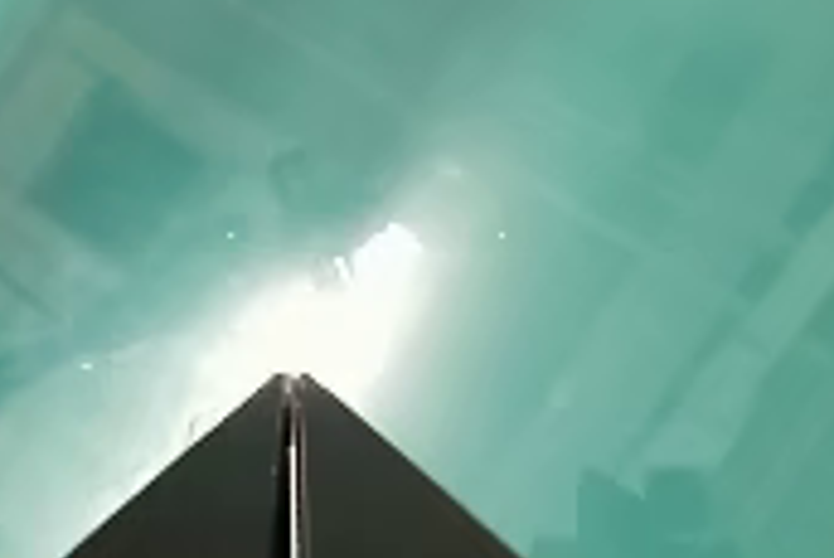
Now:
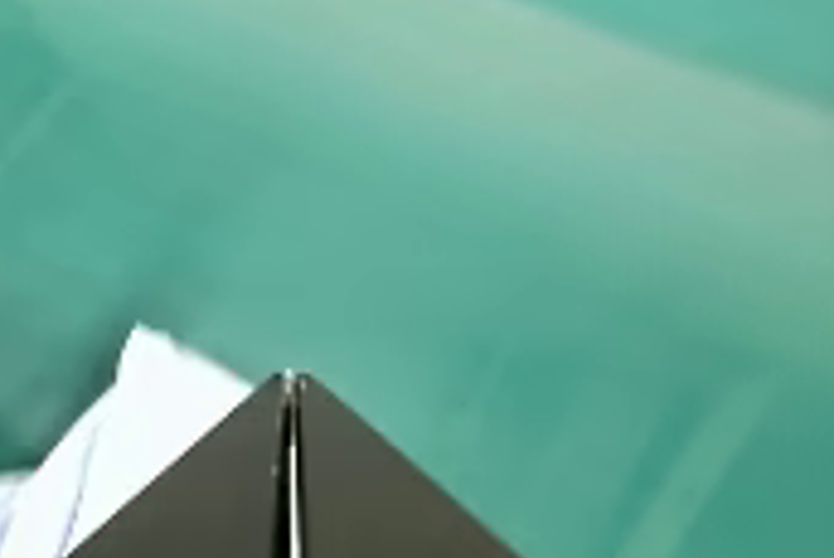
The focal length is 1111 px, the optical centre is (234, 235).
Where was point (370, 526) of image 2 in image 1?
on the gripper
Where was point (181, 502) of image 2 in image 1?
on the gripper
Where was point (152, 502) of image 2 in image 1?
on the gripper
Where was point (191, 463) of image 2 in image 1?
on the gripper
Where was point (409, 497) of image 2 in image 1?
on the gripper
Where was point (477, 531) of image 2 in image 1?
on the gripper
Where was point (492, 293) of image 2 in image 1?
out of view
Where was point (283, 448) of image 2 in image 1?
on the gripper
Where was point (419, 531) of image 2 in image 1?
on the gripper
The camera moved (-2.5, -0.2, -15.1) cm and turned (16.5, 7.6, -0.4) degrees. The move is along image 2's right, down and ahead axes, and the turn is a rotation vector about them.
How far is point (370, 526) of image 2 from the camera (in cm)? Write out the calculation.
Same point in image 1: it moves with the camera, so can't triangulate
Depth by eye ≈ 11.4 cm
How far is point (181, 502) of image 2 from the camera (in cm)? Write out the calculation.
Same point in image 1: it moves with the camera, so can't triangulate
Depth by eye ≈ 12.1 cm
